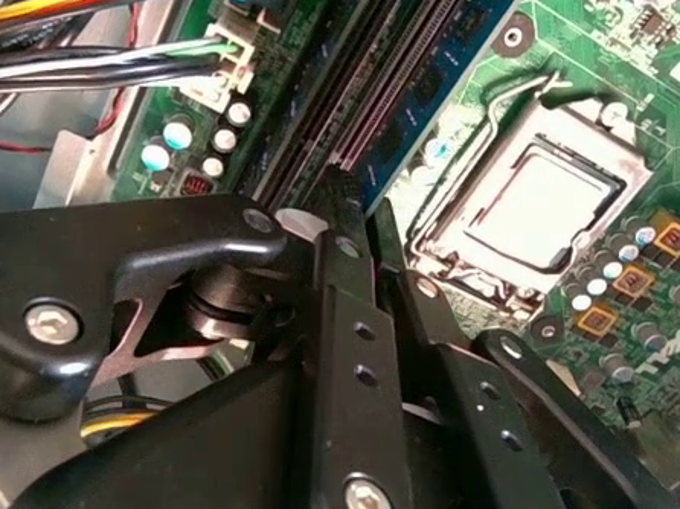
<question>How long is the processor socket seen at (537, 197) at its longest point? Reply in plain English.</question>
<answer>The real-world length of the processor socket seen at (537, 197) comes to approximately 70 millimeters.</answer>
